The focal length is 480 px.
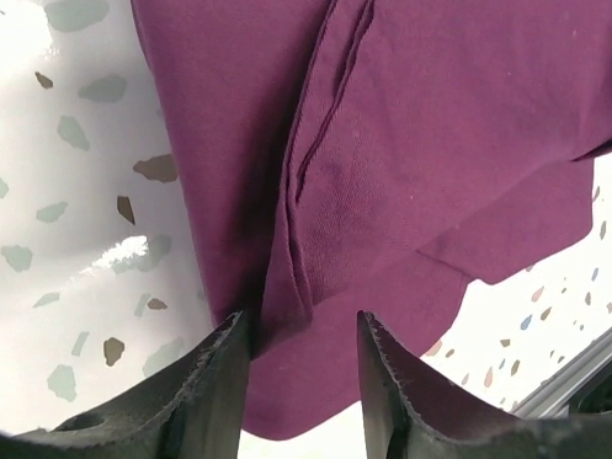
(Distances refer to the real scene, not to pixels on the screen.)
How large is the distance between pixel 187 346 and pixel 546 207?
0.202 m

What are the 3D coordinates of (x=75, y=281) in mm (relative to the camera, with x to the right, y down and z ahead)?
(-88, 20, 188)

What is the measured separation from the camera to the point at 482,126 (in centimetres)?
20.7

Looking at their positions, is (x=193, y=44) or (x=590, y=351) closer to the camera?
(x=193, y=44)

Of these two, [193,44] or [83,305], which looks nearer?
[193,44]

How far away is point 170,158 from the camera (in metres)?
0.198

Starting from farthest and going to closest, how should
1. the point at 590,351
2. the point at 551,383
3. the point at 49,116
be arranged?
the point at 590,351 → the point at 551,383 → the point at 49,116

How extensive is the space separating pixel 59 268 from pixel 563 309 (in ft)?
1.404

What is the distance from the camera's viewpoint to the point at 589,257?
0.447 metres

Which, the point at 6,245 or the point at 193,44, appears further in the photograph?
the point at 6,245

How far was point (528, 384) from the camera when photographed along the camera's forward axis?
43.4 centimetres

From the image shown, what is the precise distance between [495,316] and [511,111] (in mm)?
207

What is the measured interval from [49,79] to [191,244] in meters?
0.081

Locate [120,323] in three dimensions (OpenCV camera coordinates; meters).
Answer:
(-0.077, 0.039, 0.202)

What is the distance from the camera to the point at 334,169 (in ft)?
0.539

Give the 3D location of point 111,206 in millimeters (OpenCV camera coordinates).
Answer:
(-75, -9, 190)

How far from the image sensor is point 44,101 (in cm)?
17.0

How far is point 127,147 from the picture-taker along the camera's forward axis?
7.43 inches

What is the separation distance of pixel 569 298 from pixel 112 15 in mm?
440

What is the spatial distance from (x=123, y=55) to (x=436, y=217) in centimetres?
13.7

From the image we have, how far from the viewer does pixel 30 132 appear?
169 mm

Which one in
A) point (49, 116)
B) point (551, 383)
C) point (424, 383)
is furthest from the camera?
point (551, 383)

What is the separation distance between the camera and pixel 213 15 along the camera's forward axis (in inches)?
5.47
